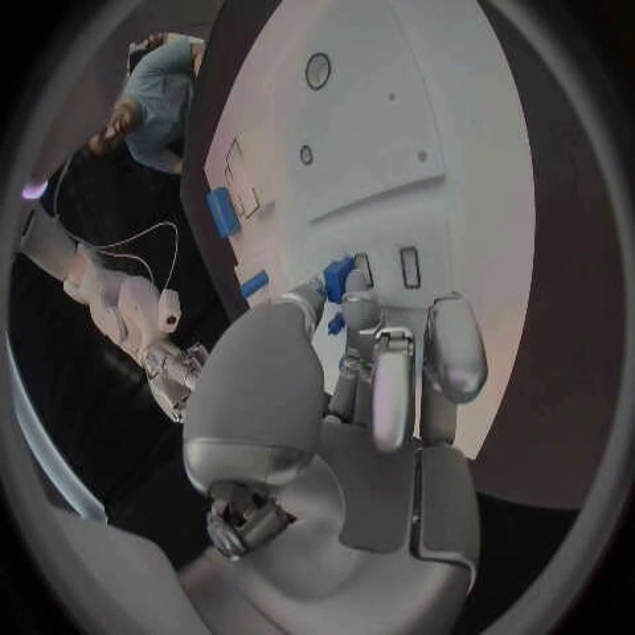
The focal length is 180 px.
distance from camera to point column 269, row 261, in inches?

Around 8.6 in.

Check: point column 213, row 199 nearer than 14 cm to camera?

no

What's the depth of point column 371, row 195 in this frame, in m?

Around 0.100 m.

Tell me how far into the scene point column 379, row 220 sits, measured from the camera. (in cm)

About 11.0 cm from the camera.

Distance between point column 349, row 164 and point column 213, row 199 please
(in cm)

approx 19.9 cm

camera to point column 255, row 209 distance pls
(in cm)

Estimated at 16.4 cm.

